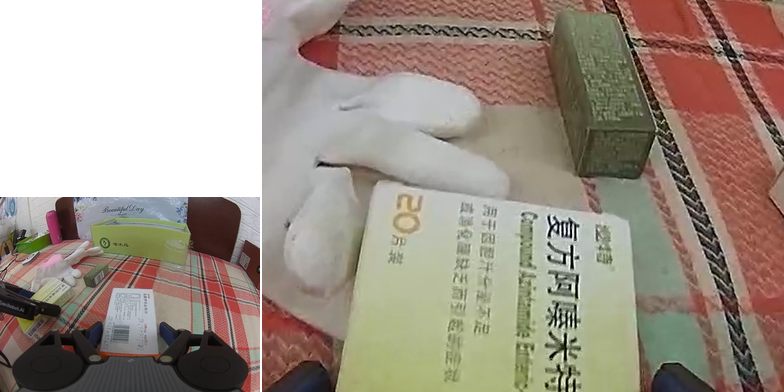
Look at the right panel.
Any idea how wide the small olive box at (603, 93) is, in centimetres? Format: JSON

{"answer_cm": 3.0}

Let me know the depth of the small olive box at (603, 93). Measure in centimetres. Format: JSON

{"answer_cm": 20.8}

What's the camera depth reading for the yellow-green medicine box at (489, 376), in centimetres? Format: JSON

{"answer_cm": 13.2}

